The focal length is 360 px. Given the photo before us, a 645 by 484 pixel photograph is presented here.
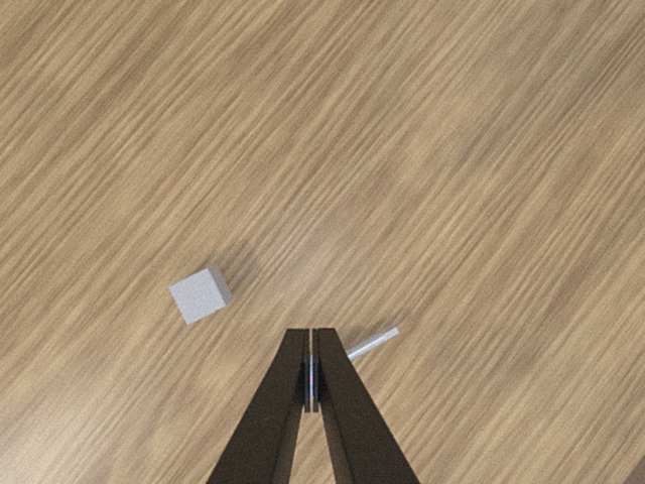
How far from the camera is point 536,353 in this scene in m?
0.249

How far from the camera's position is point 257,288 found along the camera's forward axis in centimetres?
23.4

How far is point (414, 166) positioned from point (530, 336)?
142mm

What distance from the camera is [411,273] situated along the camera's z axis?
242mm

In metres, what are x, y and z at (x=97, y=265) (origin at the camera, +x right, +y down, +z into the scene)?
(-0.142, 0.015, 0.227)

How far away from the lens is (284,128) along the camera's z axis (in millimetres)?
235

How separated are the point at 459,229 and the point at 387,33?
5.48 inches

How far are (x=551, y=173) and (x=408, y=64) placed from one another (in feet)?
0.408

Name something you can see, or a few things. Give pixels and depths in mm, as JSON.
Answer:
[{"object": "block", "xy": [201, 293], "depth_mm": 207}]

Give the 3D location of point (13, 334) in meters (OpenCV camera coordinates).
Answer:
(-0.192, 0.057, 0.223)

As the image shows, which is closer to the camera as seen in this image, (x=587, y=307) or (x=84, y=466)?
(x=84, y=466)

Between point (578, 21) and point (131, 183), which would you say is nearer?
point (131, 183)

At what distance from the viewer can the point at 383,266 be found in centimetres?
24.1

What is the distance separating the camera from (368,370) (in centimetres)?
24.0

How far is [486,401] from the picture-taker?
24.7cm

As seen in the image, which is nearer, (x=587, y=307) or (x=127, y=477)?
(x=127, y=477)

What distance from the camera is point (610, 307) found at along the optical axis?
25.3cm

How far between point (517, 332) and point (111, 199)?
28.3cm
